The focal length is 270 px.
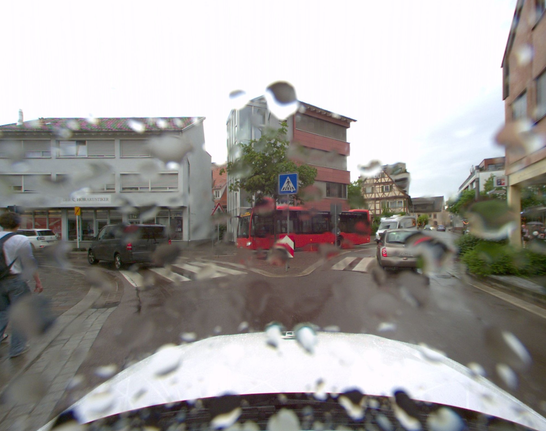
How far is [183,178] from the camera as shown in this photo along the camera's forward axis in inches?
864

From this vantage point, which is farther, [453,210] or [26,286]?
[453,210]

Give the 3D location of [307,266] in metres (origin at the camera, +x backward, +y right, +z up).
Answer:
(-9.02, 1.22, -1.74)

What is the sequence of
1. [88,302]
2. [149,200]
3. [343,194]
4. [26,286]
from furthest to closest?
[343,194] → [149,200] → [88,302] → [26,286]

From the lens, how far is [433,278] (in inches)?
306

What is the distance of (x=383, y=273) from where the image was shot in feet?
27.7

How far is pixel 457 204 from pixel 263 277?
38719 millimetres

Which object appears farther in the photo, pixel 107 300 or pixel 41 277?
pixel 107 300

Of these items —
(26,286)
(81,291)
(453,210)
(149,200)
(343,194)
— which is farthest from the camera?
(453,210)

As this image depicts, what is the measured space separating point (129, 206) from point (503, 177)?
24.1 metres

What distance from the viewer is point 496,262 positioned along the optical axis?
6.90 meters

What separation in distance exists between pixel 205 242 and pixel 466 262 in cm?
2320

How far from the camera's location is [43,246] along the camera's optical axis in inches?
143

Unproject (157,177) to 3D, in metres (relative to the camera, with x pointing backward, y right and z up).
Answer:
(-22.06, -9.08, 2.96)

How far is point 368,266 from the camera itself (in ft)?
33.8

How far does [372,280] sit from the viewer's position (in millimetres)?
7708

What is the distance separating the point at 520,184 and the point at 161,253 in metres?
15.1

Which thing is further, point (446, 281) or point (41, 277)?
point (446, 281)

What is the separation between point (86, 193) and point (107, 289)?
18.4 meters

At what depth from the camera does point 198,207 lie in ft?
83.9

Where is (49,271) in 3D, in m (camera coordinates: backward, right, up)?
(-3.62, -2.89, -0.73)

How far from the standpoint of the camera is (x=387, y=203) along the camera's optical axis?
47.5 metres

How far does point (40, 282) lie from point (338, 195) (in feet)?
89.8
